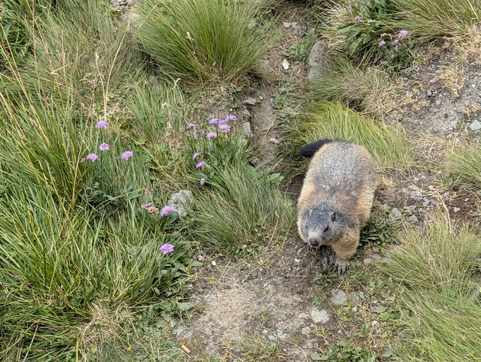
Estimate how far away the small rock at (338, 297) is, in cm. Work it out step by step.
Edges: (338, 289), (338, 305)
Physical span ≈ 16.4 cm
Span in the image = 305 - 289 = 16 px
Focal length ≈ 450 px
Depth = focal length · physical span / span in the image = 450 · 16.4 / 16 = 461.2 cm
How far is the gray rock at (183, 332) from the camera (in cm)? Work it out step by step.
Edges: (173, 333), (194, 333)
Physical span ≈ 19.7 cm
Span in the image = 194 - 173 = 21 px
Depth = focal length · physical span / span in the image = 450 · 19.7 / 21 = 422.1 cm
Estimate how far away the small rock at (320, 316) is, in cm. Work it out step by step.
Edges: (310, 315), (328, 315)
Physical span ≈ 18.2 cm
Span in the image = 328 - 310 = 18 px
Depth = focal length · physical span / span in the image = 450 · 18.2 / 18 = 455.0 cm
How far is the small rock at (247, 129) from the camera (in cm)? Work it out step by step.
Edges: (245, 122), (248, 136)
Physical span ≈ 20.3 cm
Span in the image = √((248 - 245)² + (136 - 122)²) = 14 px
Depth = focal length · physical span / span in the image = 450 · 20.3 / 14 = 652.5 cm
